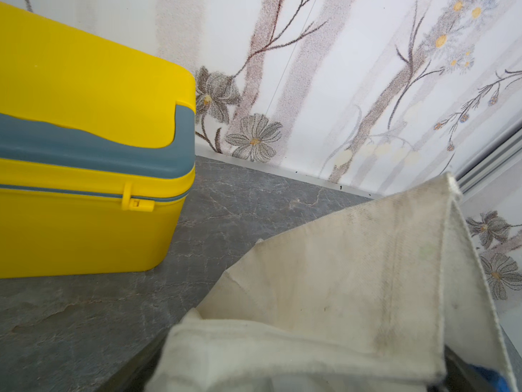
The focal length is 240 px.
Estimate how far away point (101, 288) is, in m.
0.221
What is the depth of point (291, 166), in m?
0.511
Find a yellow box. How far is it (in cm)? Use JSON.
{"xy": [71, 112], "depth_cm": 16.5}
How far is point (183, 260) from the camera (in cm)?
26.7
